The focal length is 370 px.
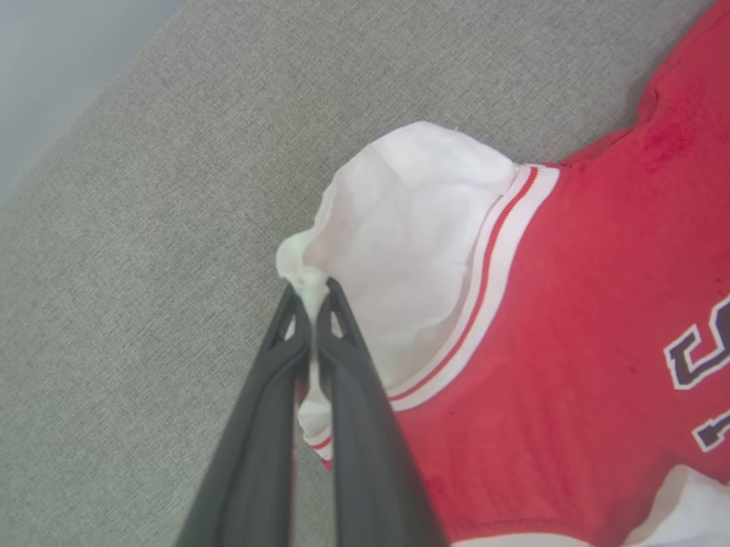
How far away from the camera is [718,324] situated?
18.0 cm

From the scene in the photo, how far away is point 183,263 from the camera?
0.609 feet

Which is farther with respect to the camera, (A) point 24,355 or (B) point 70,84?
(B) point 70,84

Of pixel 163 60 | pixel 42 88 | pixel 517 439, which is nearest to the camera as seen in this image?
pixel 517 439

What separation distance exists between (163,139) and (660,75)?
0.843ft

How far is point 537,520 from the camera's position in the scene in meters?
0.18

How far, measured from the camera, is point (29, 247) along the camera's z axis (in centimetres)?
19.4

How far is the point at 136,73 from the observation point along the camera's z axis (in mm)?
202

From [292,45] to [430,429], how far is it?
208 millimetres

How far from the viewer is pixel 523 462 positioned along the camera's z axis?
0.581ft

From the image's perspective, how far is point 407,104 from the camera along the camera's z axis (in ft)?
0.61

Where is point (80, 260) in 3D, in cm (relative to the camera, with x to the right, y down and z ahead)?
(-15.6, -0.7, 19.0)

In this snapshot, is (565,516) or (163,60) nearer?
(565,516)

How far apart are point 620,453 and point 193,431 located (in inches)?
7.94

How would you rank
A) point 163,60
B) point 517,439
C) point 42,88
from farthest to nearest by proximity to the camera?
point 42,88, point 163,60, point 517,439

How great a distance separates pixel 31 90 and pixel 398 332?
0.39m

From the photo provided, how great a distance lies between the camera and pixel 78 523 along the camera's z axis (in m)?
0.18

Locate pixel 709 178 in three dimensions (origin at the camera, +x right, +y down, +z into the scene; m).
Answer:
(0.164, -0.045, 0.181)

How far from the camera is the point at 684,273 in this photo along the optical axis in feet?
0.59

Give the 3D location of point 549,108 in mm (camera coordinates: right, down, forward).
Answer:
(90, -81, 185)

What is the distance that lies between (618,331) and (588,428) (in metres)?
0.05

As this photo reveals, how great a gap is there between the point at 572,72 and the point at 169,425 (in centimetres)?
26.7
